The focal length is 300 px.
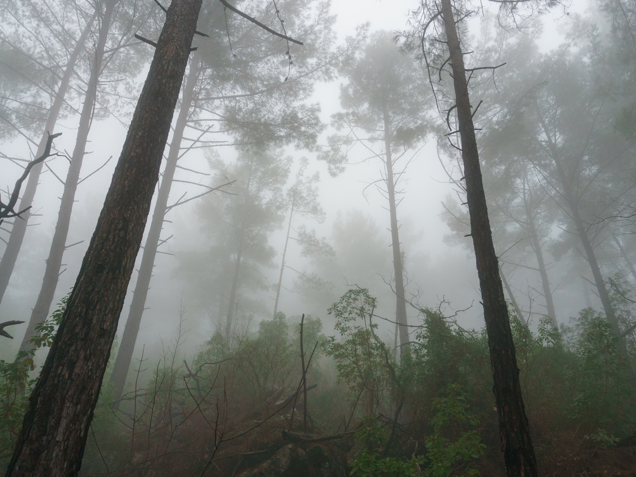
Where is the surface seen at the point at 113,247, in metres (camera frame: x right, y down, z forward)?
(-1.57, 0.07, 2.38)

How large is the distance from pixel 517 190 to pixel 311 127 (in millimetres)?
12673

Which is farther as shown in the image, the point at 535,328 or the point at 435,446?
the point at 535,328

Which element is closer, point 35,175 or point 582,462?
point 582,462

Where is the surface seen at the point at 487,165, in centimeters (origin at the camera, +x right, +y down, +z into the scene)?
(775, -332, 1350)

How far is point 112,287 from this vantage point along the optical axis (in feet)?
7.53

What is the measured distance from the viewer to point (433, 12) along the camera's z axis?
18.0 ft

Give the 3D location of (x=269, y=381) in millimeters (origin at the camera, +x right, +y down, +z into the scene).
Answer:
(-1288, 3820, 8161)

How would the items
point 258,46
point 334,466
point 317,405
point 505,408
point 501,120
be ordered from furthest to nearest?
1. point 501,120
2. point 258,46
3. point 317,405
4. point 334,466
5. point 505,408

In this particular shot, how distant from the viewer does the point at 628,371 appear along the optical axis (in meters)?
7.22

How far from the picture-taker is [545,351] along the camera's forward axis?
20.9ft

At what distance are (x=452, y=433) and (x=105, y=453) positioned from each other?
5.60 metres

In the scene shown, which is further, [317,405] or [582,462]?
[317,405]

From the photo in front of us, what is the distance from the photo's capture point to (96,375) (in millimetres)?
2098

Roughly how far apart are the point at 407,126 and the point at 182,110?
8.59m

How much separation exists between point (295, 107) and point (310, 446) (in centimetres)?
886

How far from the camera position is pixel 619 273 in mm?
10287

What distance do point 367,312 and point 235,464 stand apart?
3192mm

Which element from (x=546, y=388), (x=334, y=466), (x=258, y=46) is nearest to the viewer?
(x=334, y=466)

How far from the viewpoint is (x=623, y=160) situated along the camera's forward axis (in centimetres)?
1379

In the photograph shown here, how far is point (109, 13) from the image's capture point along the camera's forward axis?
8336 mm

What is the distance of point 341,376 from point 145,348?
2938cm

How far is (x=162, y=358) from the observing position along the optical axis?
16.6 metres
